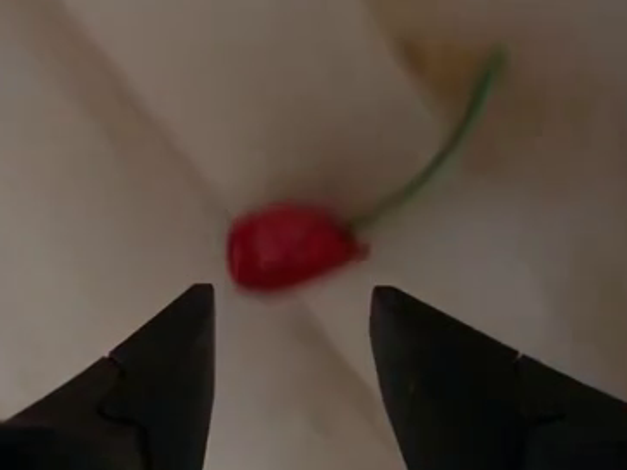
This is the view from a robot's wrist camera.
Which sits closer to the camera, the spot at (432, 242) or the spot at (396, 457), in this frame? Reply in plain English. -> Looking at the spot at (432, 242) and the spot at (396, 457), the camera sits closer to the spot at (432, 242).
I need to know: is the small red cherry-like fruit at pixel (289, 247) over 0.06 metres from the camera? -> Yes
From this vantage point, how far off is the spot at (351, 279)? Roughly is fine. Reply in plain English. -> The distance between the lens and the spot at (351, 279) is 0.13 metres.
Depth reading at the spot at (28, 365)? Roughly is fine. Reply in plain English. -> The estimated depth of the spot at (28, 365) from the camera is 0.15 metres.
